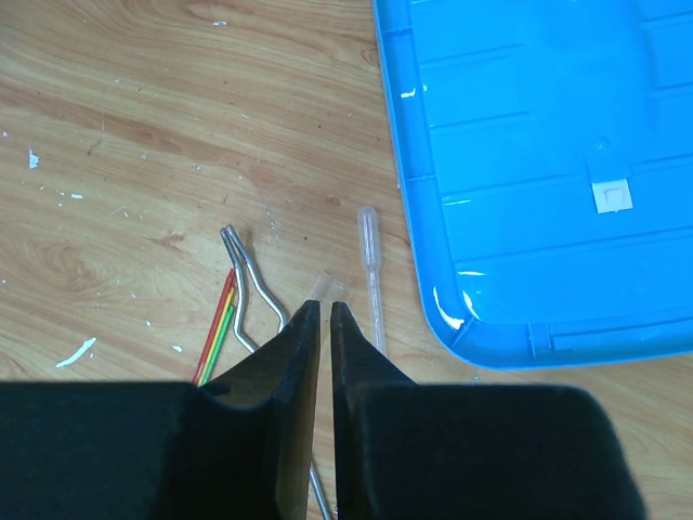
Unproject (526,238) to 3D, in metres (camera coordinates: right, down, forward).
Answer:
(0.109, -0.011, 0.250)

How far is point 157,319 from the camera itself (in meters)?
0.278

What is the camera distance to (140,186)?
11.09 inches

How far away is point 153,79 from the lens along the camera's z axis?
0.928 ft

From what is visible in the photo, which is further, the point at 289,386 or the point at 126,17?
the point at 126,17

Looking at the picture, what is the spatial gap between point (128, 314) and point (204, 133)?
0.131 meters

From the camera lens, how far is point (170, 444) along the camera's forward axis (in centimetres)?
3.3

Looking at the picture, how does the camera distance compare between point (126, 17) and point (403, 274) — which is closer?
point (403, 274)

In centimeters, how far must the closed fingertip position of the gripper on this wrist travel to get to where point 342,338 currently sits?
4.4

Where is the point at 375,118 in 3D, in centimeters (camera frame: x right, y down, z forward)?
(2.0, -8.9, 26.9)

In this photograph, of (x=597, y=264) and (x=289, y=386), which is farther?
(x=597, y=264)

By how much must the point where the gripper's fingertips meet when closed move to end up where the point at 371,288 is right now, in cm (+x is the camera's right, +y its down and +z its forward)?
(2.4, 0.0, 11.6)

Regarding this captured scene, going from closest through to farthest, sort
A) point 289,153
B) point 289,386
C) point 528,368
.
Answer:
1. point 289,386
2. point 528,368
3. point 289,153

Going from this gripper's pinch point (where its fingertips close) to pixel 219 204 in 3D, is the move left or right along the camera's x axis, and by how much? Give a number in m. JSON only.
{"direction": "left", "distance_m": 0.075}

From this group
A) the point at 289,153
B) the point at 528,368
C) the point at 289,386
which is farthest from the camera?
the point at 289,153

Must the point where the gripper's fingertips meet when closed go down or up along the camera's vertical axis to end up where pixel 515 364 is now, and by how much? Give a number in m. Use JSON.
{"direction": "down", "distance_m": 0.043}

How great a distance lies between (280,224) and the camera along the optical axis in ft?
0.893

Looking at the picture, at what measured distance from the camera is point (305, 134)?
27.2 cm

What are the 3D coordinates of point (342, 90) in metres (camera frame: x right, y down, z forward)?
(0.000, -0.108, 0.271)

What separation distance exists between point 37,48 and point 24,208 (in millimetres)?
112

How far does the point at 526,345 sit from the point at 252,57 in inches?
9.91

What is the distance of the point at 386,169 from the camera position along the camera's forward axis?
267 millimetres

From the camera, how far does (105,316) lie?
28.1cm

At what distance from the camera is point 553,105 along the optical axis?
9.90 inches

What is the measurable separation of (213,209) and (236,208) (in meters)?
0.015

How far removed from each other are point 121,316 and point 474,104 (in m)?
0.266

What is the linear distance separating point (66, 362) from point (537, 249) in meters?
0.314
